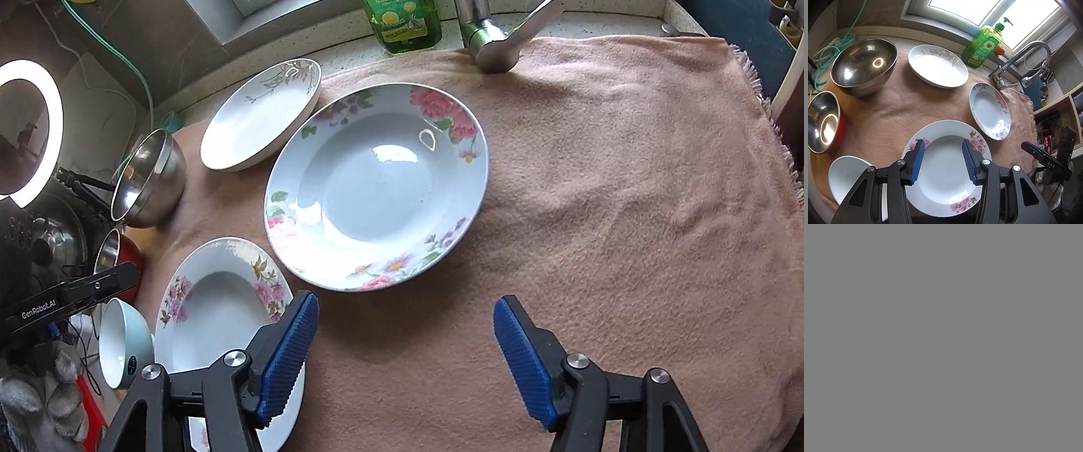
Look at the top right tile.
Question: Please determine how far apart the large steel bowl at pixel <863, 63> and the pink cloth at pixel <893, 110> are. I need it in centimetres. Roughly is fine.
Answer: 13 centimetres

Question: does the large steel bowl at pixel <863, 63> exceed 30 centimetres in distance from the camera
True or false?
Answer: false

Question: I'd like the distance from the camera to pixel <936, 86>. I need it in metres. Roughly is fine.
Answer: 0.26 metres

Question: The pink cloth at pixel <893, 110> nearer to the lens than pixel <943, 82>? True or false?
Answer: true

